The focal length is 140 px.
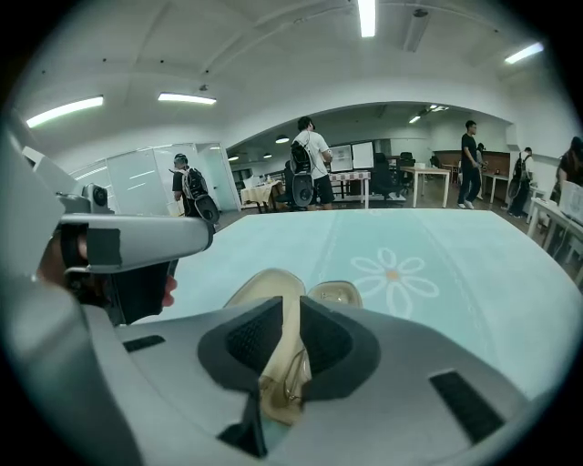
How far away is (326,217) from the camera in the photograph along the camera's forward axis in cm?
47.6

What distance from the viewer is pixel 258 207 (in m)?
3.444

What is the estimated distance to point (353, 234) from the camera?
0.338m

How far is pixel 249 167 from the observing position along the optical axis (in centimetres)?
536.3

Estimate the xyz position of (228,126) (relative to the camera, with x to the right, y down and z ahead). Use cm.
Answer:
(-186.1, -314.5, 333.3)

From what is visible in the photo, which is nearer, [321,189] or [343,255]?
[343,255]

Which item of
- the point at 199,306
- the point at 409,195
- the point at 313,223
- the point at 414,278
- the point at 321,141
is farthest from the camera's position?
the point at 409,195

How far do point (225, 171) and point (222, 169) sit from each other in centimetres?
11.0

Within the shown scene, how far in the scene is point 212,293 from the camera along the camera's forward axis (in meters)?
0.236

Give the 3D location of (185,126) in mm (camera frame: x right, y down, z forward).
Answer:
(-2689, -2687, 2491)

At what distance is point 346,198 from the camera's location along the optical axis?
3049 mm

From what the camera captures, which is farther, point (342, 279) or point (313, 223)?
point (313, 223)

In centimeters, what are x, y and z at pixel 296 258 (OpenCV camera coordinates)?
(1.4, 5.9, 29.9)

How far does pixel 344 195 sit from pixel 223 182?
3.596m

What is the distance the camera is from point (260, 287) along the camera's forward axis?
229mm

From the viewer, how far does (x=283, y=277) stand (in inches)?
9.50

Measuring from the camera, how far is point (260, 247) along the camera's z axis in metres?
0.377

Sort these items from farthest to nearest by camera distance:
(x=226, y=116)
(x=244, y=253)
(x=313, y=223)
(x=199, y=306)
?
(x=226, y=116), (x=313, y=223), (x=244, y=253), (x=199, y=306)

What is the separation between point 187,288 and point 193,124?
450.6cm

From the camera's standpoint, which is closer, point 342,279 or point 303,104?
point 342,279

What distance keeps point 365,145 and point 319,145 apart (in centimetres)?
74.3

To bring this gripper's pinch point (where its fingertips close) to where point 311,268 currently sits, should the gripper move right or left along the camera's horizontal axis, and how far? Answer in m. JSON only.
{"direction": "right", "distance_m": 0.048}

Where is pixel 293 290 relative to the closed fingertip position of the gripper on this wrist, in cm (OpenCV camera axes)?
(1.3, 4.4, 10.6)

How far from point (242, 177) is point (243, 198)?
9.909 feet

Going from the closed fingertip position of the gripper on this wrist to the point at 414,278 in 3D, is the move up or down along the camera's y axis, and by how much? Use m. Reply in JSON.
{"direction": "down", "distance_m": 0.024}

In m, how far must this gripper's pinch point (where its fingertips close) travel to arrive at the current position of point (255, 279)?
0.151

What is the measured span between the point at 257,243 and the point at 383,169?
2.878 meters
